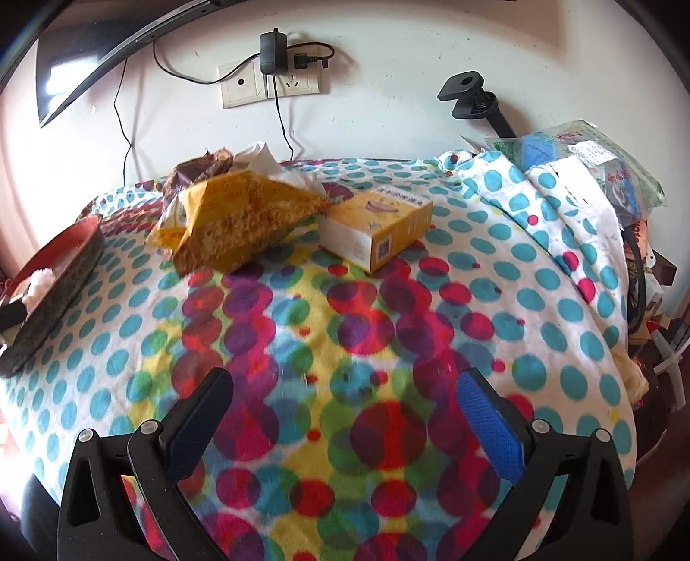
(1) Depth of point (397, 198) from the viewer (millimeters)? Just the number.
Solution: 205
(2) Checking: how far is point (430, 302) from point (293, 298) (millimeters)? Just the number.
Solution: 88
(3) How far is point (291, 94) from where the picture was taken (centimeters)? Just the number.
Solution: 32.9
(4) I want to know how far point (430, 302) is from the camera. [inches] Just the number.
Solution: 6.4
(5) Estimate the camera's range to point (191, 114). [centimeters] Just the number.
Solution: 34.6
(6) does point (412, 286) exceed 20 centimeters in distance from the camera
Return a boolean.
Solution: false
